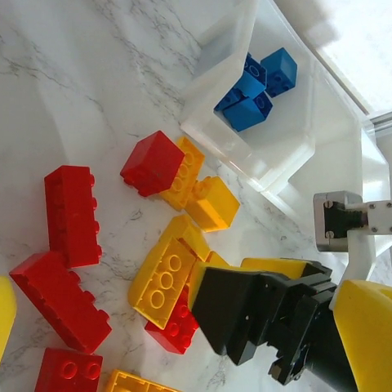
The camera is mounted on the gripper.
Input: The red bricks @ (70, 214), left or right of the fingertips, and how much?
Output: left 6.4 centimetres
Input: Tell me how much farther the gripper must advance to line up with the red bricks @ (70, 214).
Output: 9.5 centimetres
